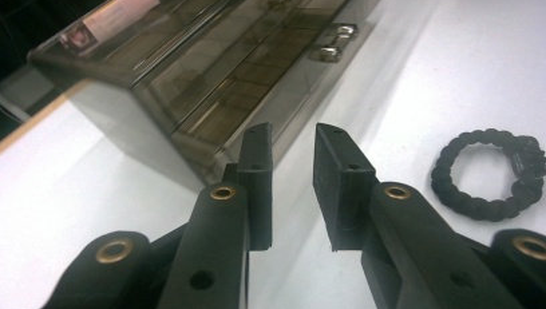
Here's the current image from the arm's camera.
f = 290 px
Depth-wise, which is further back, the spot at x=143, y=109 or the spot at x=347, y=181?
spot at x=143, y=109
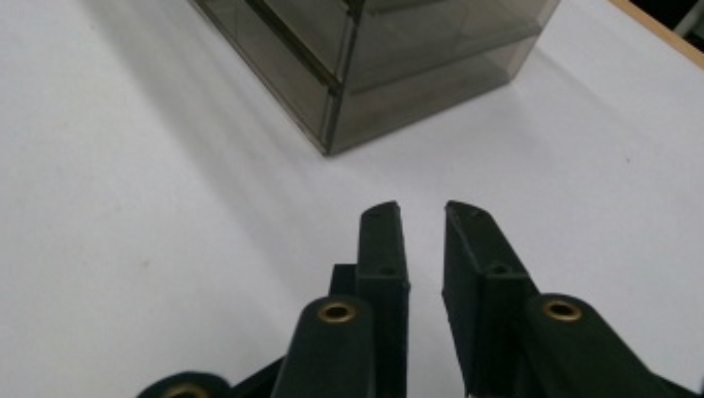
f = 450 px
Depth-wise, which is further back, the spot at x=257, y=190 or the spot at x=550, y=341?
spot at x=257, y=190
